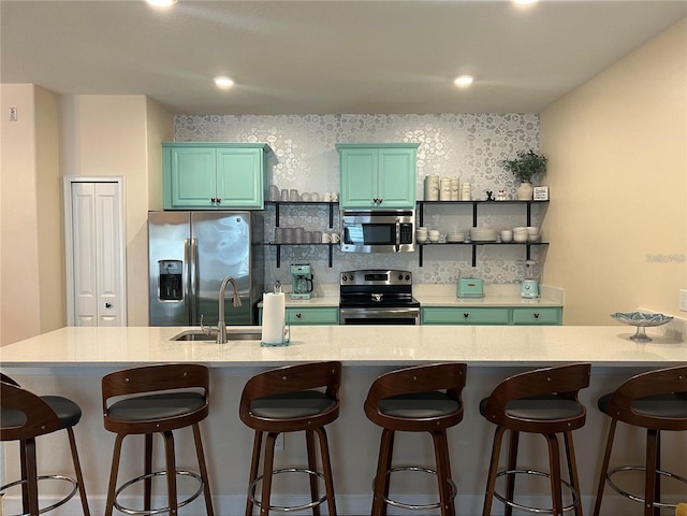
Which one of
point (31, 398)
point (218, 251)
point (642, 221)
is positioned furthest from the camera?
point (218, 251)

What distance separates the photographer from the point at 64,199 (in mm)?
4281

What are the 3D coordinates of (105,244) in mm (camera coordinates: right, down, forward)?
(-2098, -118, 4340)

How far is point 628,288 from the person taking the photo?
3275 mm

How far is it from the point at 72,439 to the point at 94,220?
8.64 ft

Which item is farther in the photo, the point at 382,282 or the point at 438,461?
the point at 382,282

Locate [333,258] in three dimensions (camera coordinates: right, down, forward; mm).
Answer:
(-102, 5, 4910)

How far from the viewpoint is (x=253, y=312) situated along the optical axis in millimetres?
4320

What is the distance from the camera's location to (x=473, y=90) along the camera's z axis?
4.04m

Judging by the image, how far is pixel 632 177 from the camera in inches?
126

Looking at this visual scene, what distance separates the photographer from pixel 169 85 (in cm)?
389

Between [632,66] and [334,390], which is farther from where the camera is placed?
[632,66]

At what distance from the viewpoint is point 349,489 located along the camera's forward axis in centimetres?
252

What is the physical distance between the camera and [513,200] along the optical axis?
4.68 meters

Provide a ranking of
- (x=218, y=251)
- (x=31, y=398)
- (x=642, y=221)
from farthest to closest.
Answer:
(x=218, y=251) → (x=642, y=221) → (x=31, y=398)

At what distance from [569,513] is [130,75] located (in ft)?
13.1

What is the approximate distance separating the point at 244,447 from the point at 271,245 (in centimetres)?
261

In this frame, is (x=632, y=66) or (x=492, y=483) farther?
(x=632, y=66)

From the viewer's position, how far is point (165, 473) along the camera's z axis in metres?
2.27

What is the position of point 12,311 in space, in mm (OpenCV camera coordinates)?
(-2670, 428, 3965)

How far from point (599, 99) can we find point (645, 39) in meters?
0.65

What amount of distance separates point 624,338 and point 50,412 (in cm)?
279

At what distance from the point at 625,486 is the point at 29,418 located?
281cm
